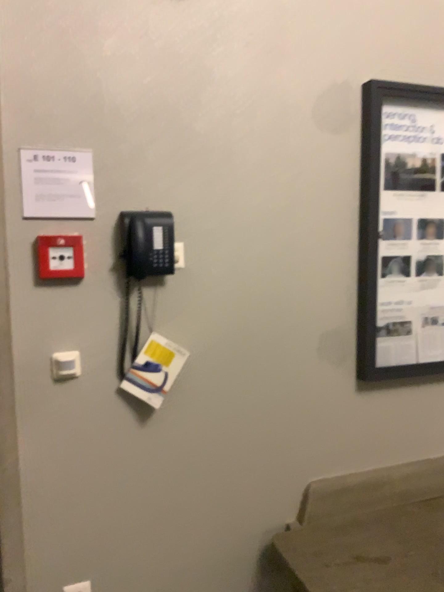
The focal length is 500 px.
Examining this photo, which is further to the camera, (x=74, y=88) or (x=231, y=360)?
(x=231, y=360)

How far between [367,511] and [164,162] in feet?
5.07

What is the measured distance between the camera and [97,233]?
5.30 feet

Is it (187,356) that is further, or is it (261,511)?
(261,511)

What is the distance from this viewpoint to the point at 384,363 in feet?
6.64

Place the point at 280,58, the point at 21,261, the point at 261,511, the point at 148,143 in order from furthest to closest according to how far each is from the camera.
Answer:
the point at 261,511 > the point at 280,58 > the point at 148,143 > the point at 21,261

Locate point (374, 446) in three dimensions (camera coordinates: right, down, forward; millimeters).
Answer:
(635, 648, 2055)

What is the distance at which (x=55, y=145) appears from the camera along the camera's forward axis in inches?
61.1

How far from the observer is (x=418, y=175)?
1990 mm

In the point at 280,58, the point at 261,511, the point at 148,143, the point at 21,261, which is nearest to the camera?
the point at 21,261

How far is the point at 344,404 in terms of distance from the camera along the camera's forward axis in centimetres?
199

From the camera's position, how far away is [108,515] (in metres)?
1.70

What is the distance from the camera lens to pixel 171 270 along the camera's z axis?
169cm

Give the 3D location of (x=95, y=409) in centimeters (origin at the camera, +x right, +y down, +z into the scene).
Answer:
(-42, 40, 165)

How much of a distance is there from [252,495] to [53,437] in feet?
2.53

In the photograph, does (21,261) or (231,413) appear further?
(231,413)

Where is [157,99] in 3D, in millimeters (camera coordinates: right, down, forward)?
(-211, -629, 1645)

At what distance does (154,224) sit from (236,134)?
1.47 feet

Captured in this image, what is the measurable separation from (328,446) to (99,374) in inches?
37.6

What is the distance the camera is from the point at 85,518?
1.67m

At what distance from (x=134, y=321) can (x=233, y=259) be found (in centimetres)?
41

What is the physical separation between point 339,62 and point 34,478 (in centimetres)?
181

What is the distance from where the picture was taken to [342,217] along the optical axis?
6.22ft
